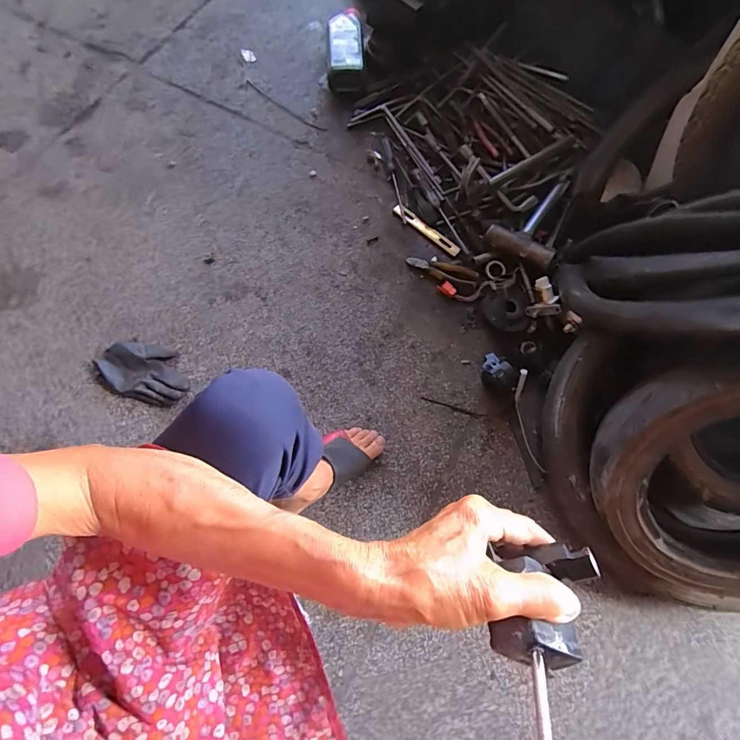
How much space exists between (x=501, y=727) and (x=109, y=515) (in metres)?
0.710

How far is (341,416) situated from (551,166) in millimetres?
737

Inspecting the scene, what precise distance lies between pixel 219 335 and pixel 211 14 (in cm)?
89.0

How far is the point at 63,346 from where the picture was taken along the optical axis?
2.535ft

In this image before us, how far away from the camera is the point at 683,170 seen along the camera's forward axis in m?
0.700

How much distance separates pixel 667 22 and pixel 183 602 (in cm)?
125.7

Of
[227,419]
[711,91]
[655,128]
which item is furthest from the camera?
[655,128]

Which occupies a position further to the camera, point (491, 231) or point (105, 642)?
point (491, 231)

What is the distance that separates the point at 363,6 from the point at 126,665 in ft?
4.430

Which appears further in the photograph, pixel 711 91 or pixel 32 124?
pixel 32 124

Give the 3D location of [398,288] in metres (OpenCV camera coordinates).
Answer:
(0.061, -0.172, 0.862)

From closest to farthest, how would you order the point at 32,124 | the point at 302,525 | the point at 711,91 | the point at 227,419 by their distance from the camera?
the point at 302,525 → the point at 227,419 → the point at 711,91 → the point at 32,124

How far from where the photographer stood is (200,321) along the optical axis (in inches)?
32.11

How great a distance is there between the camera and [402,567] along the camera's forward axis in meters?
0.229

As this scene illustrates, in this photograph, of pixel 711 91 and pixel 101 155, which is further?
pixel 101 155

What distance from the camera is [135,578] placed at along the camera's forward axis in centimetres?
32.5

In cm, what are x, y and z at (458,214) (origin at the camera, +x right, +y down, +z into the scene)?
(19.6, -34.6, 90.5)

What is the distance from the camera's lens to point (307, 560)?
0.789 ft

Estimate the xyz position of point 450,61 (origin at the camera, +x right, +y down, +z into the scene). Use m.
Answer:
(0.193, -0.740, 0.978)

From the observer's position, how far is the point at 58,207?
2.830 feet

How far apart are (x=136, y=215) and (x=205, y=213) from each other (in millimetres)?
142

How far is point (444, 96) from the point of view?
0.992 m

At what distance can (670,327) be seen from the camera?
532mm
